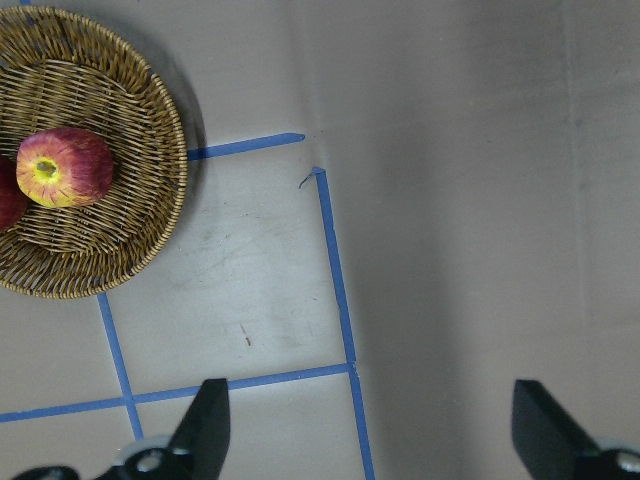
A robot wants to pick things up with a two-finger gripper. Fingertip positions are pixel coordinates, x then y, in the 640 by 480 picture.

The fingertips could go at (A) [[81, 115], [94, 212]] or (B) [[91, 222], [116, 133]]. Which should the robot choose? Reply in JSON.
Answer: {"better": "A", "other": "slips"}

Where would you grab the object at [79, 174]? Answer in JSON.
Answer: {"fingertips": [[55, 115], [83, 216]]}

